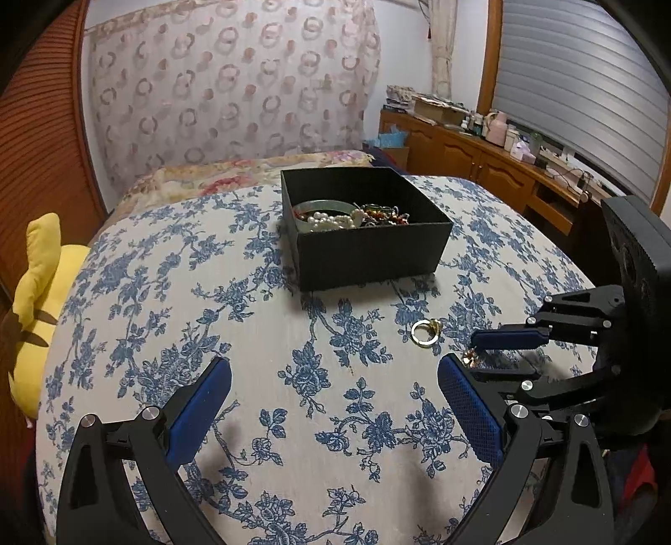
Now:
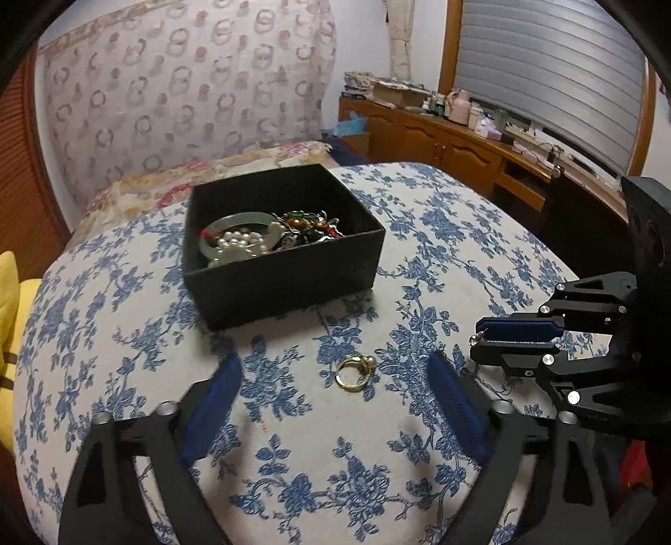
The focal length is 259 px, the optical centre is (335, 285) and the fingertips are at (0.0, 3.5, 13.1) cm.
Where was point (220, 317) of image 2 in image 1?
[314, 279]
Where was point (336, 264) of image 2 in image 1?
[412, 246]
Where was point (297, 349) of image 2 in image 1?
[378, 311]
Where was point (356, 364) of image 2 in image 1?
[427, 326]
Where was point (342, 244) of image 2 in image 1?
[422, 230]
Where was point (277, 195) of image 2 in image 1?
[350, 190]
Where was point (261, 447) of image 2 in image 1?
[349, 388]
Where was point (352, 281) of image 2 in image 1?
[420, 264]
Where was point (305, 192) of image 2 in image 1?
[373, 191]
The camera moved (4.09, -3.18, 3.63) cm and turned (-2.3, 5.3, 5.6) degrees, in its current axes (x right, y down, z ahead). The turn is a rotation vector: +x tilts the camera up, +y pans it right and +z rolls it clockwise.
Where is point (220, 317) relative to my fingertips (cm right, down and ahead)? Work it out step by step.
Match in image 1: (314, 279)
Lens distortion: too large to triangulate
Depth by eye ≈ 15.8 cm
Right of the camera ≈ -7.5 cm
Down from the camera ≈ 2.2 cm
Offset = (right, down, depth) - fingertips = (-7.5, 2.2, 15.8) - (0.0, 3.5, 13.1) = (-7.5, -1.3, 2.7) cm
If I closed now, would that point be between the fingertips? no
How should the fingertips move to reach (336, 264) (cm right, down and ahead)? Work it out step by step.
Match in image 1: (412, 246)
Lens distortion: too large to triangulate
Depth by eye ≈ 16.5 cm
Right of the camera = (x - centre x) · depth / focal length = (336 - 335) · 16.5 / 259 = 0.1 cm
Down from the camera = (y - centre y) · depth / focal length = (264 - 285) · 16.5 / 259 = -1.3 cm
Offset = (right, down, depth) - fingertips = (0.1, -1.3, 16.5) - (0.0, 3.5, 13.1) = (0.1, -4.8, 3.4) cm
If I closed now, would that point be between the fingertips? no
